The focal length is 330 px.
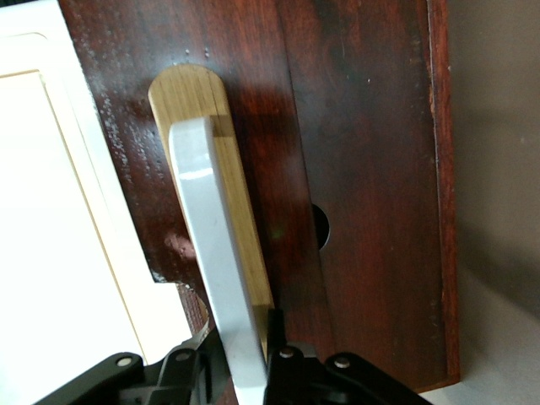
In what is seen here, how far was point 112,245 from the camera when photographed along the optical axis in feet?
0.758

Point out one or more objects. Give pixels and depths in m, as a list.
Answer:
- pale wood strip (198, 94): 0.119 m
- white bar handle (207, 229): 0.108 m

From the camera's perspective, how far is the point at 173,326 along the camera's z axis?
252mm

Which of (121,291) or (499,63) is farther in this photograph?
(121,291)

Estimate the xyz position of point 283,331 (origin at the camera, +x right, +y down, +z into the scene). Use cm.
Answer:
(0.5, 5.1, 13.5)

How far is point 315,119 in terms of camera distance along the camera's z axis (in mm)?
211

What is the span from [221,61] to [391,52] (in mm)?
126

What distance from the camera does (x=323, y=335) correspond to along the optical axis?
16.6 cm

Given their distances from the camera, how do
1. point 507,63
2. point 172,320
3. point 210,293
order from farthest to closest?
1. point 172,320
2. point 507,63
3. point 210,293

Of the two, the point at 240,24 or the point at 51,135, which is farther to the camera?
the point at 51,135

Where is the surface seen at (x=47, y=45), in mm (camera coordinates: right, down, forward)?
(-132, -95, 191)

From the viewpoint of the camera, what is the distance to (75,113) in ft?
0.669

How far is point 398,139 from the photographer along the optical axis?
0.217 m

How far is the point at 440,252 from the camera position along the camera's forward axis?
0.243m

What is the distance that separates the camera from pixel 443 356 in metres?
0.273

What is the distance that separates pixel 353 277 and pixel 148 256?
0.155 m

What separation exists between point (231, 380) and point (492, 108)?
0.199 meters

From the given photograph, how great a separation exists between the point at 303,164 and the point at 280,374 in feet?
0.266
